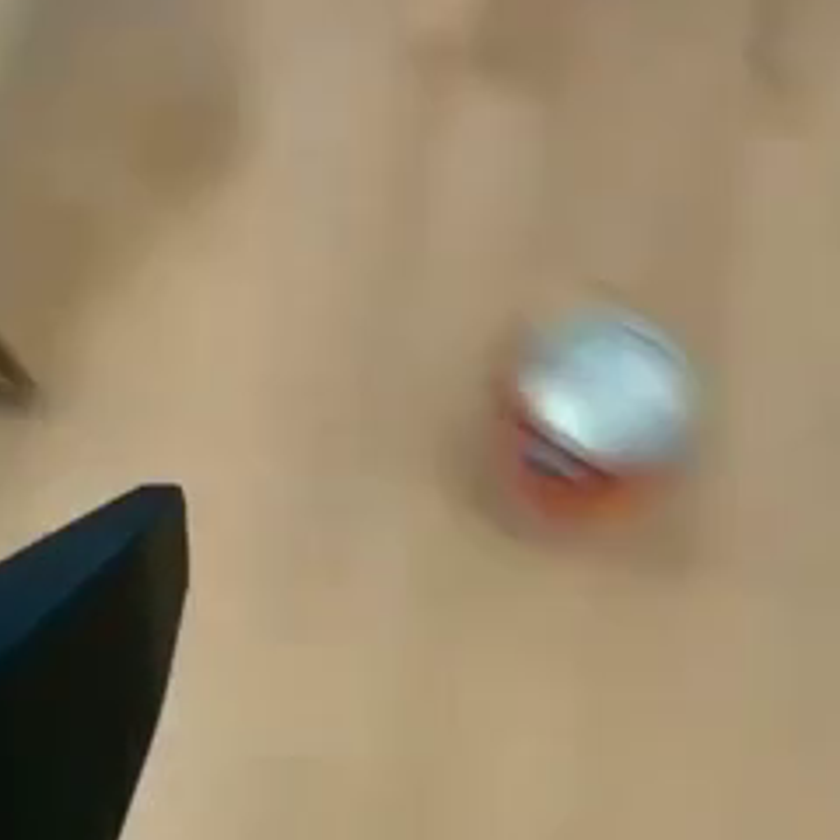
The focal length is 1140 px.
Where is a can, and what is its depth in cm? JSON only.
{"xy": [596, 397], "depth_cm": 37.1}
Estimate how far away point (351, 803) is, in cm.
43.5
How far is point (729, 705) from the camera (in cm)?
45.8
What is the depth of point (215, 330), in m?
0.50
